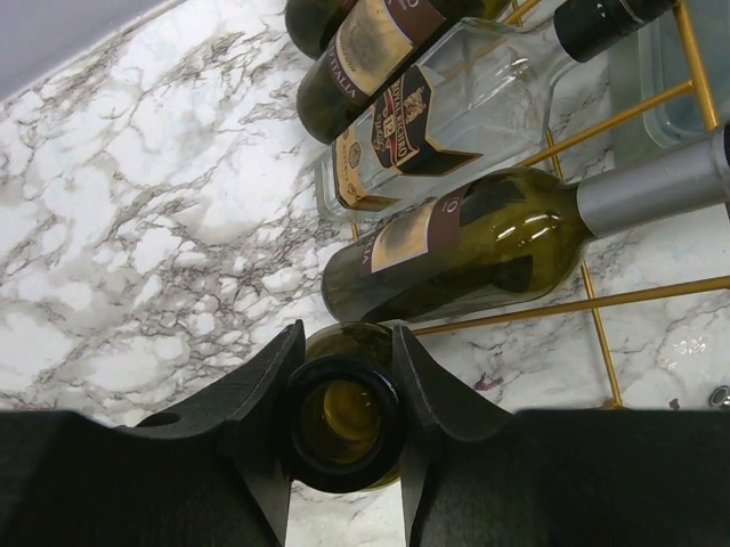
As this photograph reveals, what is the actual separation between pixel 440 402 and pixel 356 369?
0.074 ft

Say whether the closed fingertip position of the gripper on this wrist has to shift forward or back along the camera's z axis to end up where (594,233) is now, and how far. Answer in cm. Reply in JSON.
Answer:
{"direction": "forward", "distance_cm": 5.2}

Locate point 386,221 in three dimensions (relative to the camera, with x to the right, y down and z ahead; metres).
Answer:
(0.016, -0.053, 0.410)

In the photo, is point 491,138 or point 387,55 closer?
point 491,138

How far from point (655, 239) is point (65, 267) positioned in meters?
0.578

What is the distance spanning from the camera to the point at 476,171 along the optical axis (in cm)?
28.9

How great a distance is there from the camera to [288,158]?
1.453 ft

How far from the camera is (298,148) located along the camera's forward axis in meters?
0.442

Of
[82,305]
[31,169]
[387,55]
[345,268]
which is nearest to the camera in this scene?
[387,55]

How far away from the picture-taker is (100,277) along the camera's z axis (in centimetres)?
46.8

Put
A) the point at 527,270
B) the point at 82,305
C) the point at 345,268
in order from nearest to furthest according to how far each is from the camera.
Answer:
the point at 527,270 < the point at 345,268 < the point at 82,305

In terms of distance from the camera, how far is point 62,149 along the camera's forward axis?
1.631ft

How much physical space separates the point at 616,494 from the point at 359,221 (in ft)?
1.247

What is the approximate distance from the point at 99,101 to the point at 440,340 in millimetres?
455

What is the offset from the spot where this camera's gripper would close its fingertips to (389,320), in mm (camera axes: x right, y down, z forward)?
(22, 11, 172)

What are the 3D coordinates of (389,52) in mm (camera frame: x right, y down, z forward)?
(14, -149, 293)

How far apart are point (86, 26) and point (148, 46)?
0.243 ft

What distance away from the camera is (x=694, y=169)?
162 millimetres

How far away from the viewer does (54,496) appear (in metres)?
0.031

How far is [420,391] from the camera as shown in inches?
3.71

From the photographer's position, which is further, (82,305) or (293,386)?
(82,305)

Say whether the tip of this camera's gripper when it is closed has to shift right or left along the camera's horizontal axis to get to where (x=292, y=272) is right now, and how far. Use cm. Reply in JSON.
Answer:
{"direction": "left", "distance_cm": 6.6}

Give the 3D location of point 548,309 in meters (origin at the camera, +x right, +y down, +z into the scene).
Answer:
(0.099, 0.017, 0.245)

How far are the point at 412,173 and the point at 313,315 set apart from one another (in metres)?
0.183

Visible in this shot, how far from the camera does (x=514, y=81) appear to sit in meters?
0.225

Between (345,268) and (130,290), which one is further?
(130,290)

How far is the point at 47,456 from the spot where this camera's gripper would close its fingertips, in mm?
118
